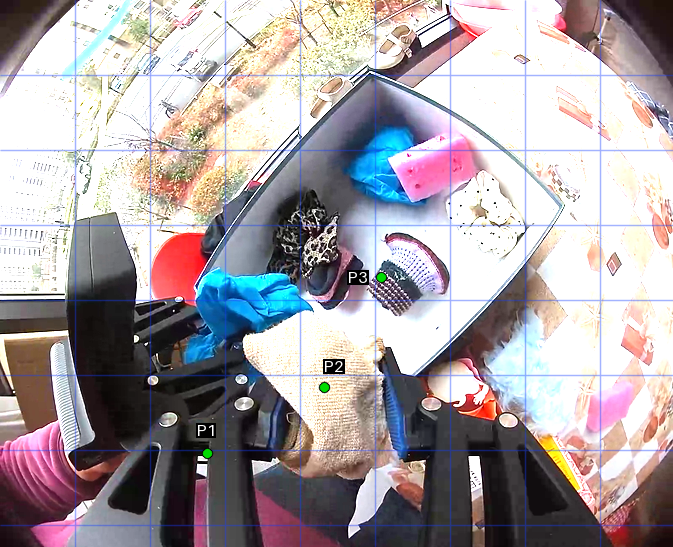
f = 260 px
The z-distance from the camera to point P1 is 6 centimeters.
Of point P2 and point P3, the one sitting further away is point P3.
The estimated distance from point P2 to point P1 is 5 centimeters.
